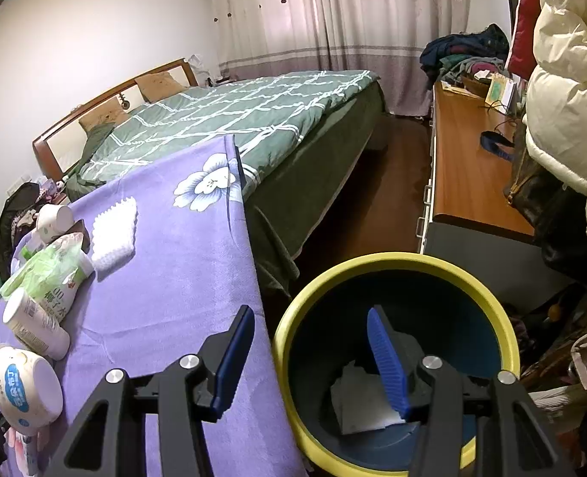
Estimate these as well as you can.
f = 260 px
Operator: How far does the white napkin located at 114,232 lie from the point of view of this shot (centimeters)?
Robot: 30.2
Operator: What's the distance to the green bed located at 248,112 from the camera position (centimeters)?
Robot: 124.4
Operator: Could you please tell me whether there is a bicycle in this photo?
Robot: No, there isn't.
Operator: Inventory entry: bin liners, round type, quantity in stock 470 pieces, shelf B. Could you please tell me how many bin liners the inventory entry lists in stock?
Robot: 470 pieces.
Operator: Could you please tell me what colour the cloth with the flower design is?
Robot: The cloth with the flower design is purple.
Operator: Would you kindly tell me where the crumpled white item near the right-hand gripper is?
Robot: Inside the round bin.
